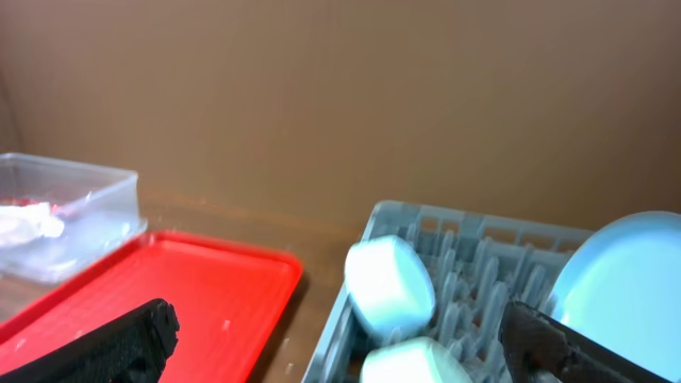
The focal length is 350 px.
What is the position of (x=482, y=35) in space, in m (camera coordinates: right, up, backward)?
(0.213, 0.227, -0.500)

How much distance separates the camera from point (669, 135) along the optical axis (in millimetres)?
477

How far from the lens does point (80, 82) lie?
741mm

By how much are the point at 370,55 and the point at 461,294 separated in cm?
38.9

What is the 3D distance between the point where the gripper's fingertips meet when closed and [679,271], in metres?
0.36

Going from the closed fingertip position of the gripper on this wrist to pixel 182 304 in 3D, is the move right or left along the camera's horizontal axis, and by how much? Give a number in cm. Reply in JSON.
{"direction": "left", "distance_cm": 20.5}

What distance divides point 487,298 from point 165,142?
679 millimetres

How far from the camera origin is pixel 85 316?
0.43m

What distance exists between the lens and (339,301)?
13.30 inches

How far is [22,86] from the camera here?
790mm

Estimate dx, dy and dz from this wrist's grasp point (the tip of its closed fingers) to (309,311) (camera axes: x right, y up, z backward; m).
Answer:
(-0.037, -0.127, -0.368)

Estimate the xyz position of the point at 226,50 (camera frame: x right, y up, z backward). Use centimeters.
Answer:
(-20.0, 25.4, -62.1)

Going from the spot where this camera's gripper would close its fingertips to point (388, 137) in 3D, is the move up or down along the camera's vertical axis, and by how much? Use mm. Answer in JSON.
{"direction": "up", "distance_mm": 127}

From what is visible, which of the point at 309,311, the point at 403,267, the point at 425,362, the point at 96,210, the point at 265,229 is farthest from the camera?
the point at 265,229

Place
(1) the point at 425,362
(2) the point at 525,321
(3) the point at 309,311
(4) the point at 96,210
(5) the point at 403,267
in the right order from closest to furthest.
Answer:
(2) the point at 525,321 < (1) the point at 425,362 < (5) the point at 403,267 < (3) the point at 309,311 < (4) the point at 96,210

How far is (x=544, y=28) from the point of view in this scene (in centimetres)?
47.3

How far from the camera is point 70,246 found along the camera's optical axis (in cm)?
50.7

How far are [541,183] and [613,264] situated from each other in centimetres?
20.6

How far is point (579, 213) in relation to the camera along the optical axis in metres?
0.56

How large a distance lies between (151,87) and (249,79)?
0.23 meters

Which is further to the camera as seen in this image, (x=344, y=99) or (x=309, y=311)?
(x=344, y=99)

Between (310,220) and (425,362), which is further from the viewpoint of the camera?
(310,220)

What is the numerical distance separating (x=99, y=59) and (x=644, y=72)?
0.94m

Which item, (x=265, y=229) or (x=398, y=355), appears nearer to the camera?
(x=398, y=355)

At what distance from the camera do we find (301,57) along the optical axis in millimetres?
588

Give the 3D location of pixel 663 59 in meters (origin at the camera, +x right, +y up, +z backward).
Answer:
(0.426, 0.172, -0.447)

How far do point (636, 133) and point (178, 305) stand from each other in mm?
684
